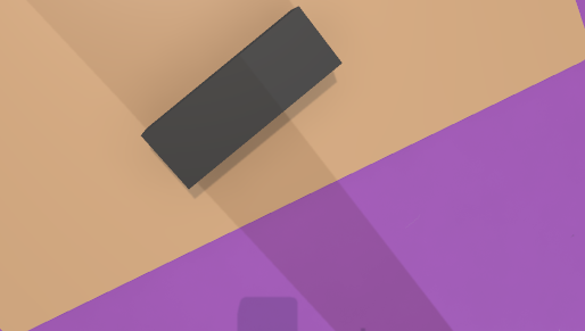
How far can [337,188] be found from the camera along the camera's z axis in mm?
403

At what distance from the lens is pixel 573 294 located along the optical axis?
17.53 inches

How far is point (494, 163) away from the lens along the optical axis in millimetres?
416

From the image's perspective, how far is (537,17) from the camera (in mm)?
398

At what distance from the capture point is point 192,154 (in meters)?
0.348

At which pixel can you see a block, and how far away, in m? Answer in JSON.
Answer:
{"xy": [241, 97], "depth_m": 0.346}

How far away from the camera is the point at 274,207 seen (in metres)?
0.396
